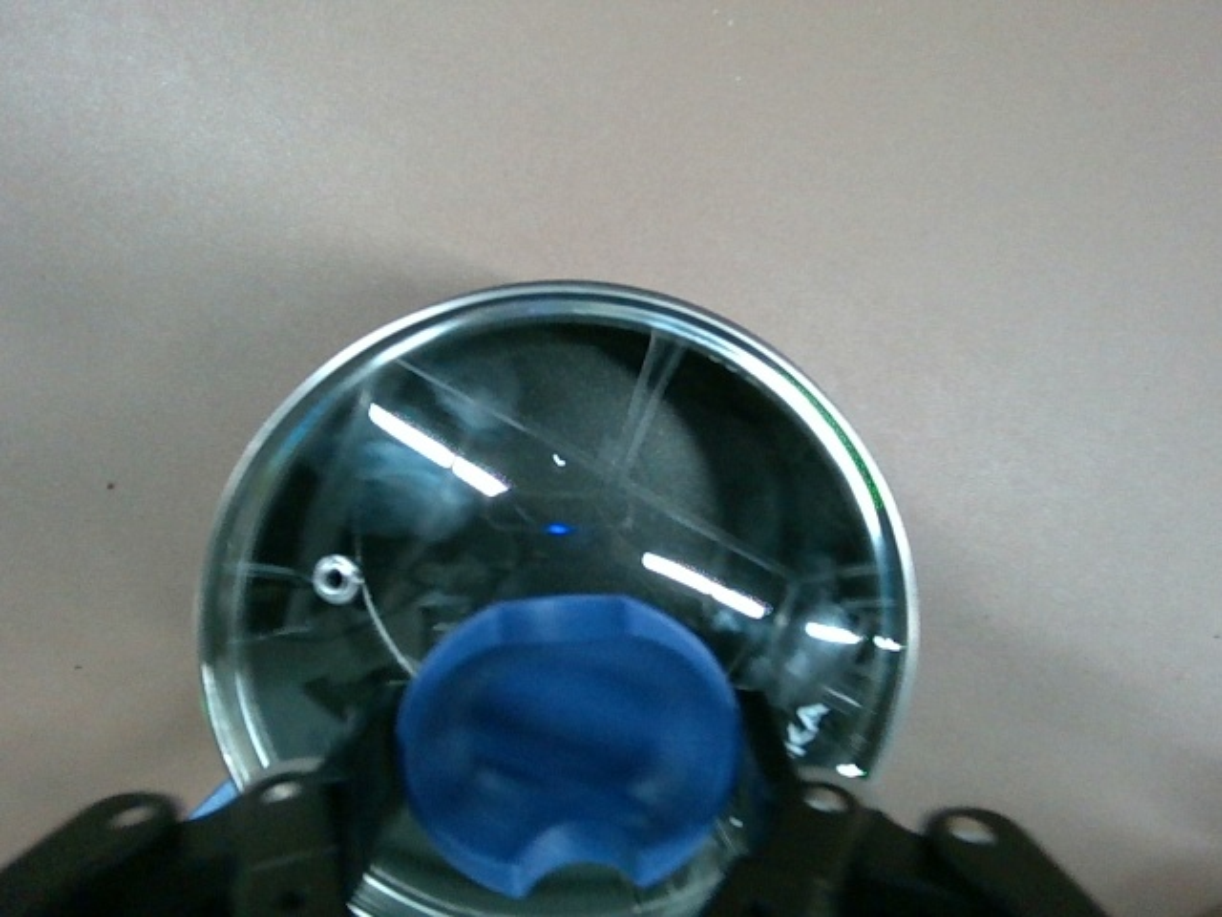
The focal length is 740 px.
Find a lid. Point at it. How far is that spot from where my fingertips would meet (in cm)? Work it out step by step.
Where the fingertips would meet: pixel (570, 746), depth ≈ 16.4 cm
Lid: pixel (537, 440), depth ≈ 22.6 cm
Ahead = object depth - fingertip depth = 22.6 - 16.4 = 6.2 cm
Right of the fingertips ≈ -1.4 cm
Down from the fingertips ≈ -7.0 cm
Straight-line distance = √(ahead² + right² + down²) = √(6.2² + (-1.4)² + (-7.0)²) = 9.5 cm
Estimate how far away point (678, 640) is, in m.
0.126
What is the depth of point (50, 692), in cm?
25.9
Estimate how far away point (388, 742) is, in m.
0.139
